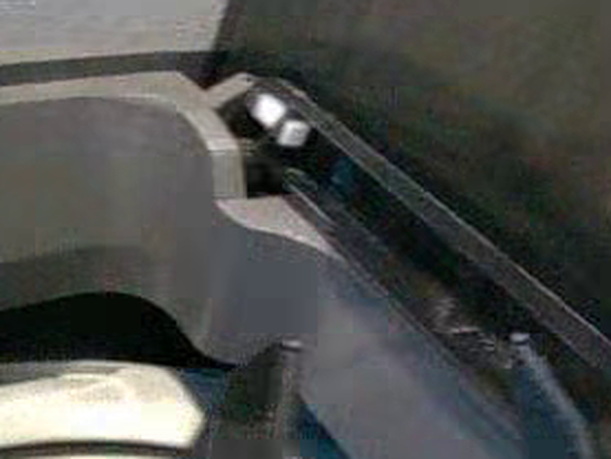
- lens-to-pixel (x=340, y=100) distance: 316 millimeters
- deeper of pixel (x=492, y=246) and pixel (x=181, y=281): pixel (x=181, y=281)
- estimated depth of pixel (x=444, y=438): 261 millimeters
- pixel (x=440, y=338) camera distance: 258 millimeters
